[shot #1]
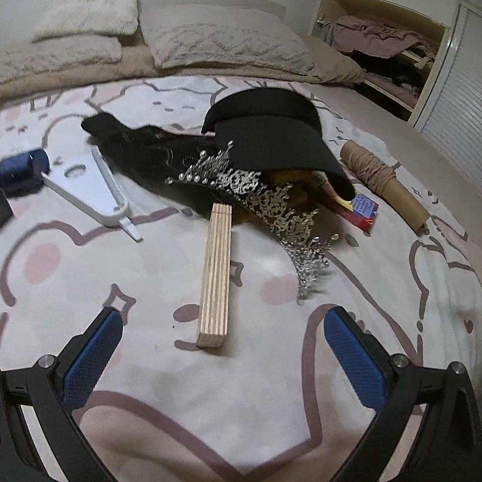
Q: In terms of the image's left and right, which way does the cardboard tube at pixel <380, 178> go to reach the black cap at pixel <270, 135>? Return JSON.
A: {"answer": "left"}
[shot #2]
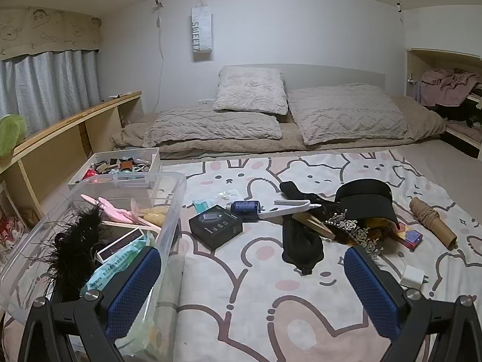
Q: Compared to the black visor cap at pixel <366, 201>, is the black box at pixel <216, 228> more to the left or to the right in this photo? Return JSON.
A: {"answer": "left"}
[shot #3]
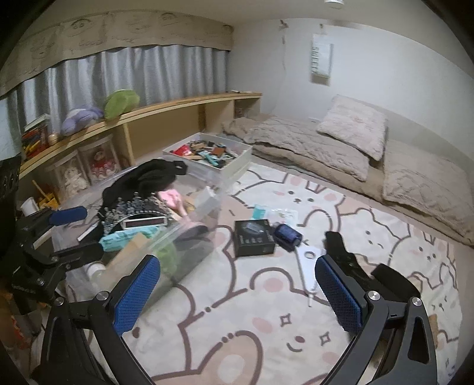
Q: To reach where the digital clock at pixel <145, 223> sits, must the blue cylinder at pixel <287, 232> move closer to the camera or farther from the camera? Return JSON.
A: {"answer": "closer"}
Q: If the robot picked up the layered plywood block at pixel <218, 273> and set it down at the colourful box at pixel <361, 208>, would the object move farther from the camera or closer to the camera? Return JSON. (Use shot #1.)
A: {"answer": "farther"}
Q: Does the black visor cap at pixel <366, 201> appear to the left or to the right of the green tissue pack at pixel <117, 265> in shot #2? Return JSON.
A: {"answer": "right"}
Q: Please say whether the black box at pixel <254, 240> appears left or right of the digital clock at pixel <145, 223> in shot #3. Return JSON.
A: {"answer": "right"}
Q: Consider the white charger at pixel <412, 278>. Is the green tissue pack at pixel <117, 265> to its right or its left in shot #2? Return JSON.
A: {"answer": "left"}
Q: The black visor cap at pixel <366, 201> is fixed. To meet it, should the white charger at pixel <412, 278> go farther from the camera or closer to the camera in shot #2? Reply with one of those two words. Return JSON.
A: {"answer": "farther"}
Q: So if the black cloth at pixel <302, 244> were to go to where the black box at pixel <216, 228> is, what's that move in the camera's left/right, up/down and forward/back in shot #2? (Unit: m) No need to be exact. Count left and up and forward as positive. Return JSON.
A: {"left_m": 0.20, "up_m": 0.03, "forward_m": 0.03}
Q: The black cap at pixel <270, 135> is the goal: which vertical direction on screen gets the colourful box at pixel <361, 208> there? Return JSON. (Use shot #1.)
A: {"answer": "up"}
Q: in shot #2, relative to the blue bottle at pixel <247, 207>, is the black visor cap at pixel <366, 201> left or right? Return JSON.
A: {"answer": "right"}
